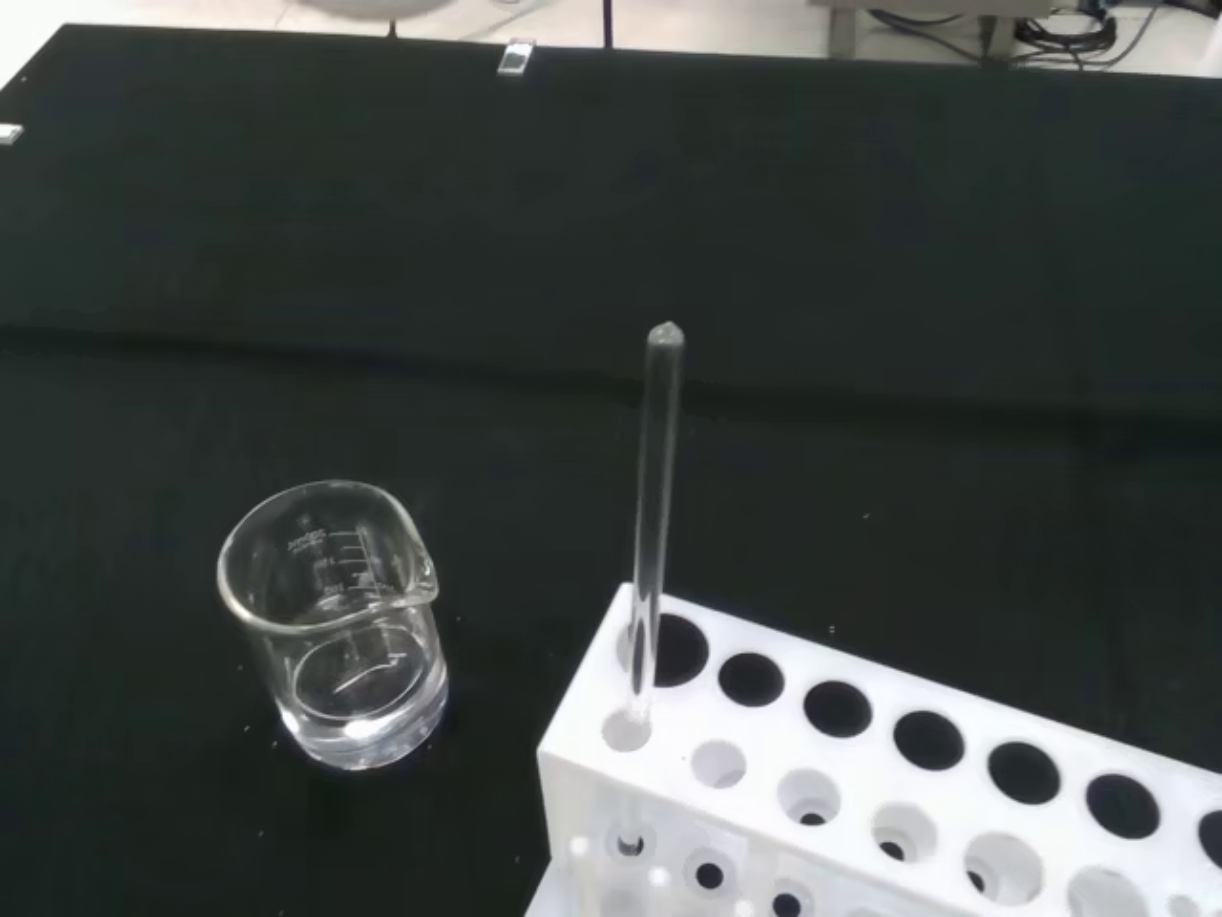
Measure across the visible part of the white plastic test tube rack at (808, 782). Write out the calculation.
Actual size ≈ 18.1 cm
Opposite edges: (539, 750), (1137, 750)
Apparent size = 1137 - 539 = 598 px
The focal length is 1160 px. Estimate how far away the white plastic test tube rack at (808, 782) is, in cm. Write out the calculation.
Depth = focal length × actual size / apparent size = 1160 × 18.1 / 598 = 35.1 cm
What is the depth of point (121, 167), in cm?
72.9
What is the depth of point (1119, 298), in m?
0.63
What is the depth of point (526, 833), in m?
0.43
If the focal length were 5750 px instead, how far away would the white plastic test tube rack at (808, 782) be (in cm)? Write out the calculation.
Depth = focal length × actual size / apparent size = 5750 × 18.1 / 598 = 174.0 cm
